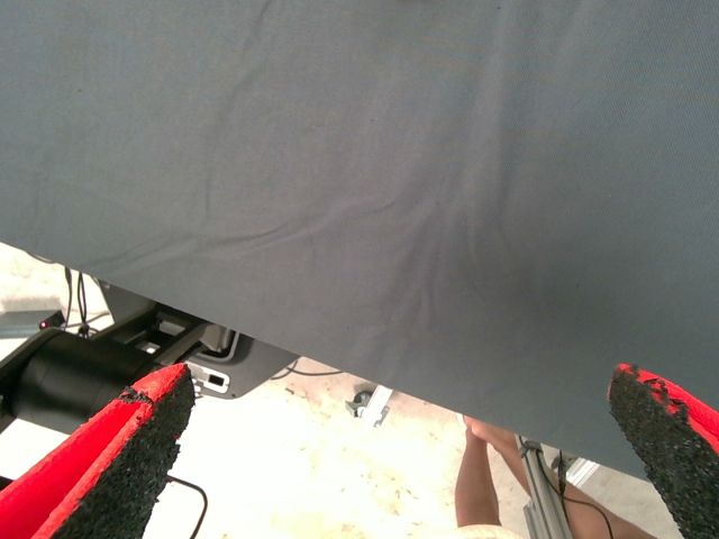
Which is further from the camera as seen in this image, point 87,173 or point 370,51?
point 87,173

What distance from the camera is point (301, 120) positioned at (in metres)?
0.266

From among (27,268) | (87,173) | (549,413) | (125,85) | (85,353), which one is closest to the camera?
(125,85)

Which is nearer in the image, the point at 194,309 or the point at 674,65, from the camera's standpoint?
the point at 674,65

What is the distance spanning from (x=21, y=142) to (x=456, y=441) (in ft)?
4.592

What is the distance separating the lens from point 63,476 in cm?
6.5

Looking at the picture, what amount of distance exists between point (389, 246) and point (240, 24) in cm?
16.1

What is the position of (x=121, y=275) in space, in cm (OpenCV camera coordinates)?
(-18.1, 0.8, 31.9)

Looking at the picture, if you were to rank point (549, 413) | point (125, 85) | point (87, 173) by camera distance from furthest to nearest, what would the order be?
point (549, 413) > point (87, 173) > point (125, 85)

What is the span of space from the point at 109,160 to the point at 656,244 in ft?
1.182

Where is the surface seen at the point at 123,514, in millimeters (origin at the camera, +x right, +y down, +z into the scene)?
(-40, 42, 71)

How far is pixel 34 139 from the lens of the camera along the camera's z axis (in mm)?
287

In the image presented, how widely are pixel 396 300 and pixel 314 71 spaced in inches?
6.23

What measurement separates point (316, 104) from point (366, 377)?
0.202m

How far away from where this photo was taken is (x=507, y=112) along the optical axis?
0.250m

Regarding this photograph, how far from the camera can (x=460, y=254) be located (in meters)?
0.289

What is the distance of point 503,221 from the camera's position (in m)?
0.276

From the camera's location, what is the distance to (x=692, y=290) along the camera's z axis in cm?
27.7

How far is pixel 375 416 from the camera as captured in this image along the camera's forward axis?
1221 mm

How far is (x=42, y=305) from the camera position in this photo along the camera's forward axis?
4.356ft

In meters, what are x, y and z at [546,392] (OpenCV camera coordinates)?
(0.135, 0.096, 0.321)

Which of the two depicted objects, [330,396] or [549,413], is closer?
[549,413]

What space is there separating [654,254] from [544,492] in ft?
2.682
